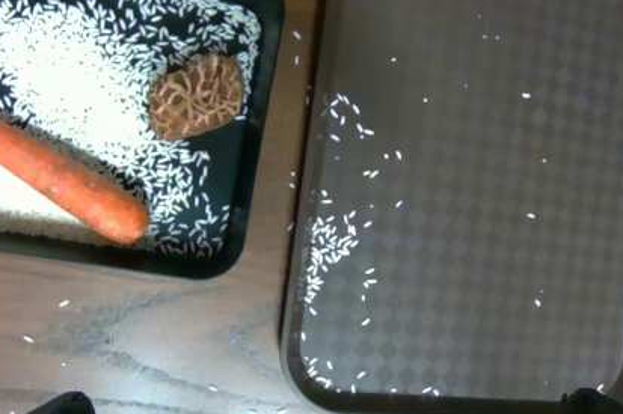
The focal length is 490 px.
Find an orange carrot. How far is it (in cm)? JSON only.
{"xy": [100, 203], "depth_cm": 27.5}
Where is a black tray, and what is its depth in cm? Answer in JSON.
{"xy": [515, 250], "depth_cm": 37.0}
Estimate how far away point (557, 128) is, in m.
0.374
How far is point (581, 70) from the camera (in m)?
0.378
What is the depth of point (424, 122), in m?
0.348
